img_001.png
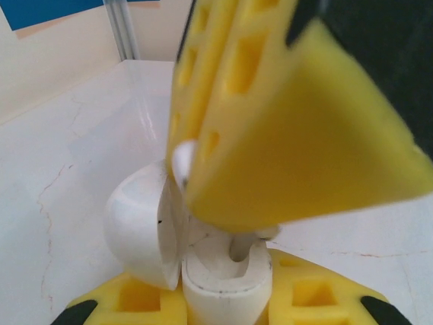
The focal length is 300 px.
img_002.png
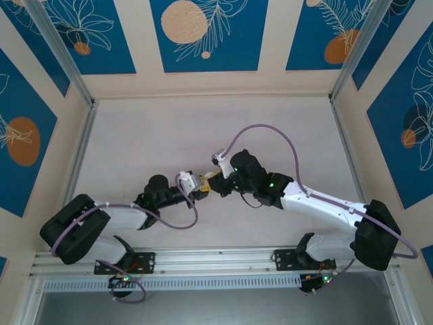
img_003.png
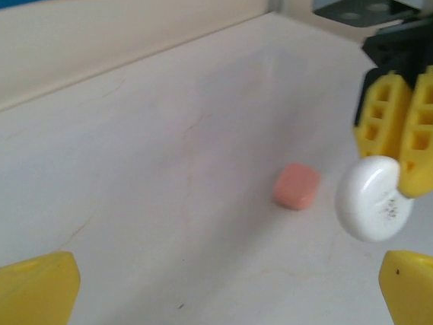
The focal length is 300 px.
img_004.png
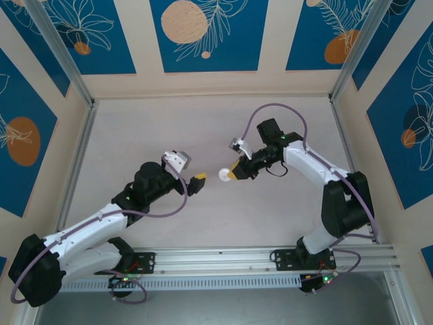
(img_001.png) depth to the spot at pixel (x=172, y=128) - 7.5 cm.
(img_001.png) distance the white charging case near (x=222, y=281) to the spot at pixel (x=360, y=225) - 24.6 cm.
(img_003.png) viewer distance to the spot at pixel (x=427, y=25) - 15.6 cm.
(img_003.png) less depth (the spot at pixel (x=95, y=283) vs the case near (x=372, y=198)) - The case near (x=372, y=198).
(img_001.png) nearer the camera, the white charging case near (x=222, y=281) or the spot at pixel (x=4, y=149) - The white charging case near (x=222, y=281).
